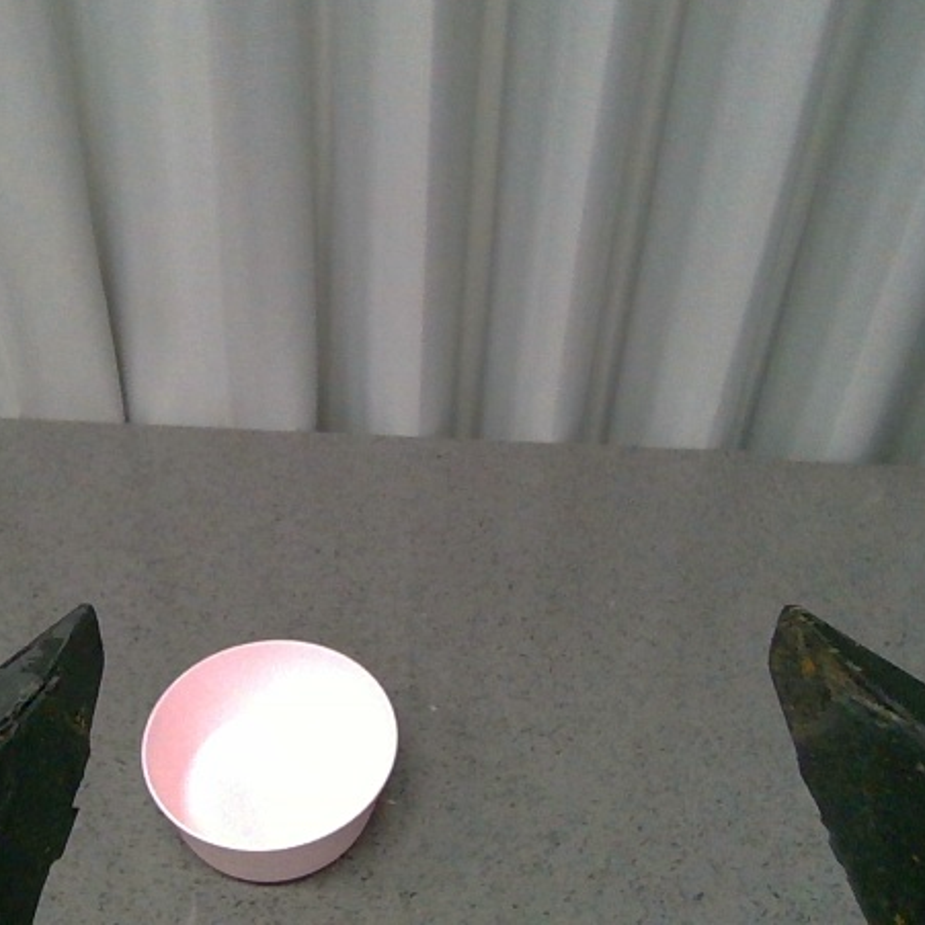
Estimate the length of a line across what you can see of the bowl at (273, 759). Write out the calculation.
Real size ≈ 11.7 cm
Edge pixels: (190, 671), (356, 837)
Size in pixels = √((356 - 190)² + (837 - 671)²) = 235 px
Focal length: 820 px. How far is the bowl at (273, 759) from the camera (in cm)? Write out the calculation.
Distance from the camera = focal length × real size / size in pixels = 820 × 11.7 / 235 = 40.8 cm
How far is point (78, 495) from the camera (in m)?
0.651
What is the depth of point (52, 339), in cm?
70.6
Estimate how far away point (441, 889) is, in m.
0.372
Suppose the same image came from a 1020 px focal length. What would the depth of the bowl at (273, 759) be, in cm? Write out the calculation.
Distance from the camera = focal length × real size / size in pixels = 1020 × 11.7 / 235 = 50.8 cm
